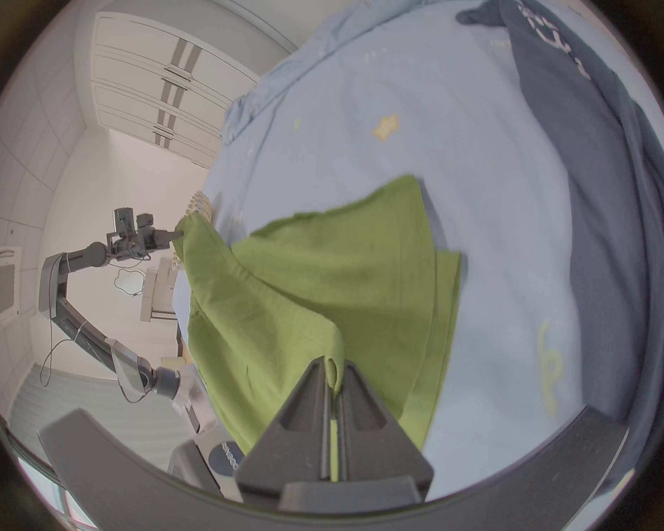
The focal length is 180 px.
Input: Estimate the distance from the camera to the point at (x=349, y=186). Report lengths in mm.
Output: 173 millimetres
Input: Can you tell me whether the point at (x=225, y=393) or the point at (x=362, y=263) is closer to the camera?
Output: the point at (x=362, y=263)
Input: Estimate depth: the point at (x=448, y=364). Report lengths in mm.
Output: 90 millimetres
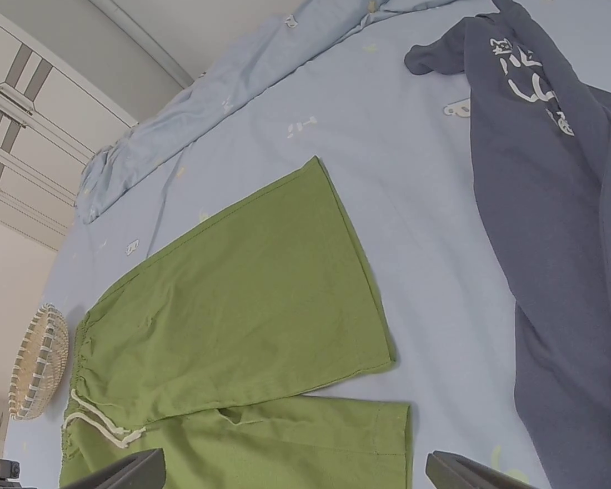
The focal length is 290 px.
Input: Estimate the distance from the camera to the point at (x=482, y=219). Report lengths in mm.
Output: 211 millimetres
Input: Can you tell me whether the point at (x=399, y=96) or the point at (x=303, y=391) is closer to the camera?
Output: the point at (x=303, y=391)
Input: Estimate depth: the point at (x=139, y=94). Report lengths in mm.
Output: 1222 millimetres
